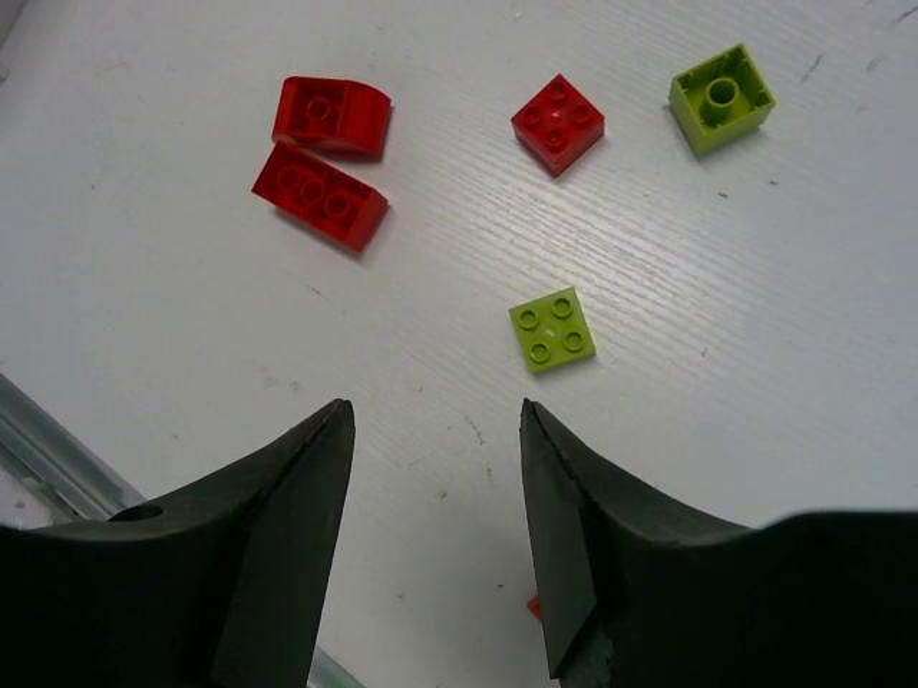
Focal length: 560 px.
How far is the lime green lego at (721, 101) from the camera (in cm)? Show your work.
Physical span ≈ 3.6 cm
Endpoints: (701, 63), (739, 136)
Apparent span = sqrt((739 - 701)^2 + (136 - 63)^2) = 82 px
Distance = focal length * physical span / apparent span = 560 * 3.6 / 82 = 24.6 cm
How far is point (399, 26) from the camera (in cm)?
30.6
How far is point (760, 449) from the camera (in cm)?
24.9
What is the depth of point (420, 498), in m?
0.285
